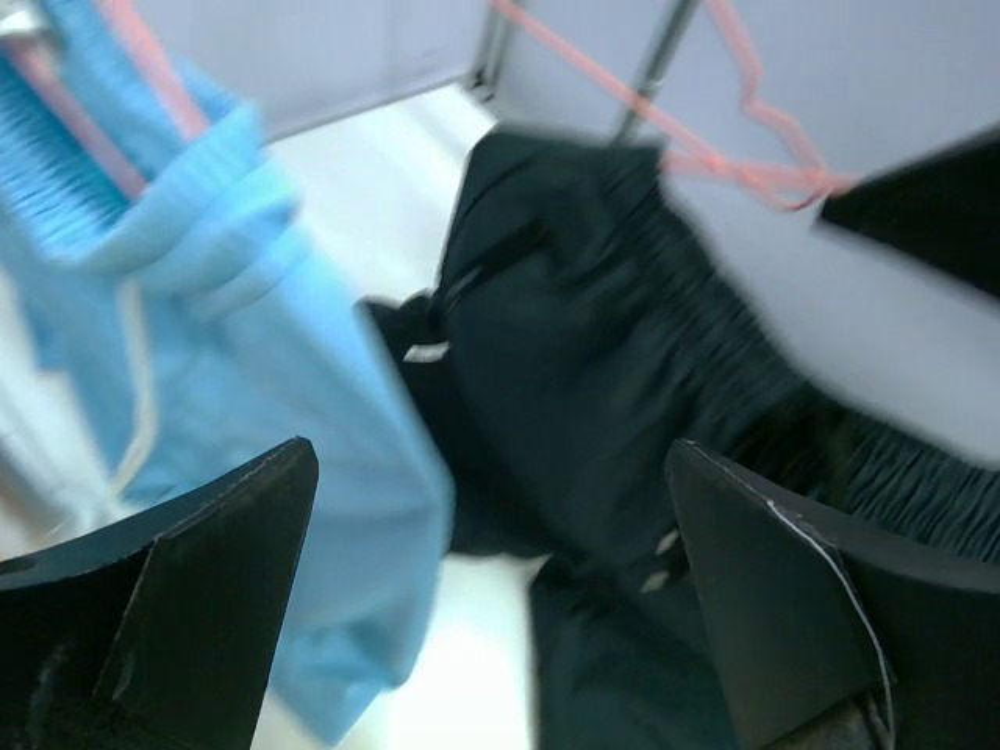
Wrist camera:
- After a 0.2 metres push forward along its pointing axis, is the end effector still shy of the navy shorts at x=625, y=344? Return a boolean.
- False
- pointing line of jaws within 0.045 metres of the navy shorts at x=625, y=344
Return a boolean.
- False
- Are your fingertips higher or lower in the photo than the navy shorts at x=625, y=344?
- Lower
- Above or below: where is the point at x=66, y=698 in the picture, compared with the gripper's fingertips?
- Below
